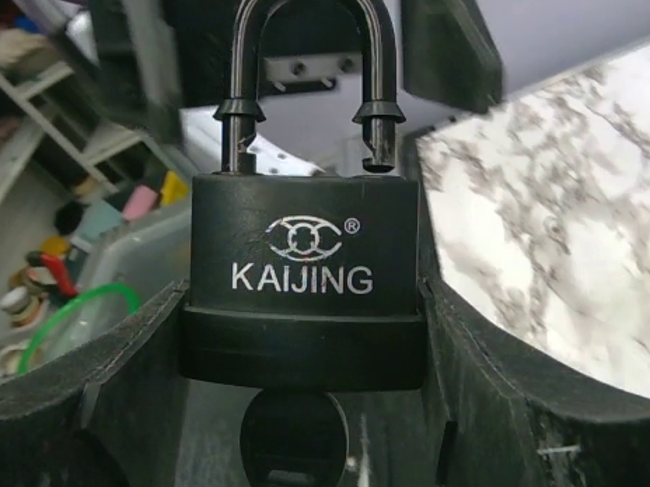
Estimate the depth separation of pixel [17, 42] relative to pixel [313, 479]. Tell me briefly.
Looks like 199.4 centimetres.
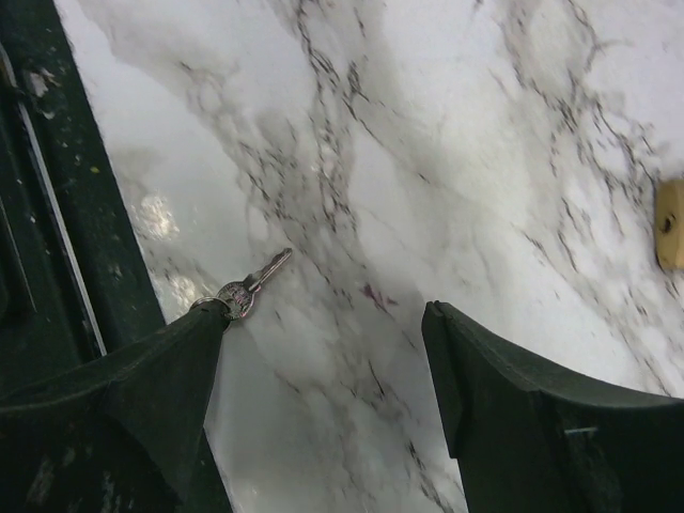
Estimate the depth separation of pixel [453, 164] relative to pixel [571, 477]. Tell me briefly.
Looks like 11.0 centimetres.
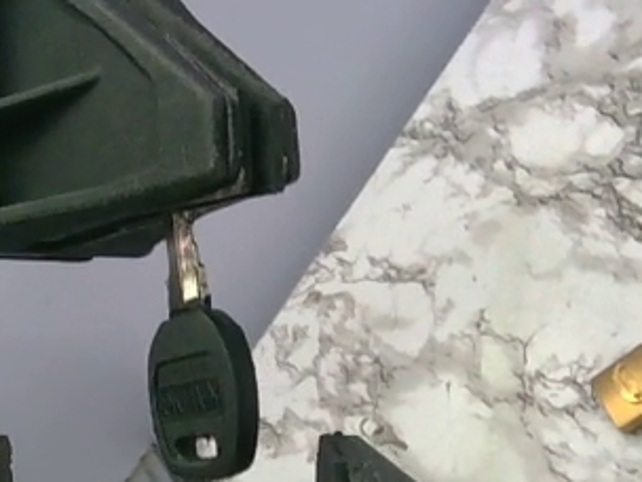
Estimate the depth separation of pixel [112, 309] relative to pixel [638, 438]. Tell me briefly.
Looks like 34.6 centimetres.
